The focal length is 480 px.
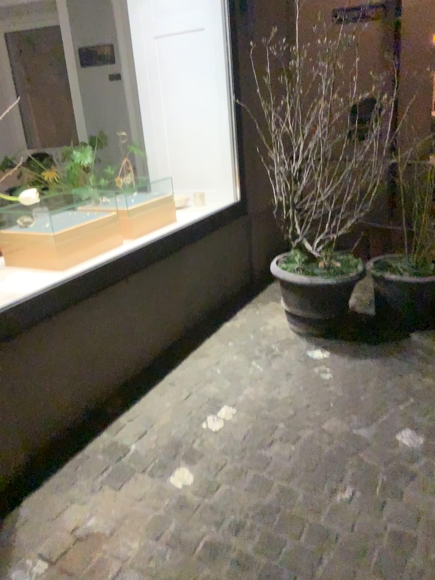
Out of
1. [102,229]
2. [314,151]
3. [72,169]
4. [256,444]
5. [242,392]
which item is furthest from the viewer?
[72,169]

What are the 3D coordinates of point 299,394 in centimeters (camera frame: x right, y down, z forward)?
(40, 54, 237)

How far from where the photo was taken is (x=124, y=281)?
243cm

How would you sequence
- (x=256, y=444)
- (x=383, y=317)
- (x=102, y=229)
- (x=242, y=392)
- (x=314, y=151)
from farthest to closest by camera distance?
1. (x=383, y=317)
2. (x=314, y=151)
3. (x=102, y=229)
4. (x=242, y=392)
5. (x=256, y=444)

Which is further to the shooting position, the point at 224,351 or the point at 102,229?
the point at 224,351

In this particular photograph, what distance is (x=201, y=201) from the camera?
3619 mm

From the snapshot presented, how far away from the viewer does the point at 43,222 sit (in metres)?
2.23

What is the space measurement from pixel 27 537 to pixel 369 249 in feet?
9.27

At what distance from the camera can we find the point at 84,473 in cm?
187

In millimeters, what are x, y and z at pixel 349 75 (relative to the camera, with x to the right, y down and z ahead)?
(632, -997, 2309)

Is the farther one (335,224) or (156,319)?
(335,224)

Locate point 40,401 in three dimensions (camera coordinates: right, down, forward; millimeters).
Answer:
(-724, 483, 1992)

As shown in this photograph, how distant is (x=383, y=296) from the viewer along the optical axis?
2.93 m

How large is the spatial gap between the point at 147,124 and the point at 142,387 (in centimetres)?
215

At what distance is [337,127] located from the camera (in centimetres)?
256

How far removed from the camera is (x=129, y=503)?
175 centimetres

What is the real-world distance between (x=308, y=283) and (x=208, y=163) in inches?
55.1

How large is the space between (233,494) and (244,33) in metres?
3.20

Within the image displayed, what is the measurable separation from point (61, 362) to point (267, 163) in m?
2.22

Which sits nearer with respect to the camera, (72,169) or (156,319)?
(156,319)

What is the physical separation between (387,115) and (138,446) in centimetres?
215

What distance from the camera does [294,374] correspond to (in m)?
2.56

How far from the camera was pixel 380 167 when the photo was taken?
281 centimetres
